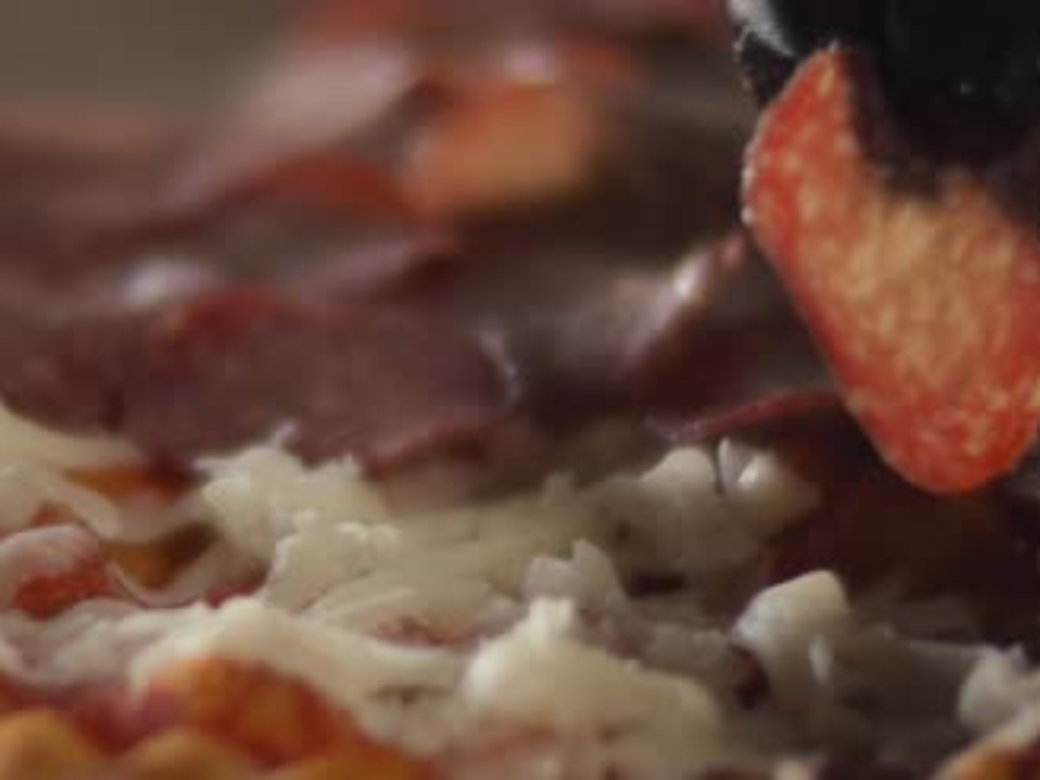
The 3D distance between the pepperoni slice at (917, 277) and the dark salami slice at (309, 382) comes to 0.101 metres.
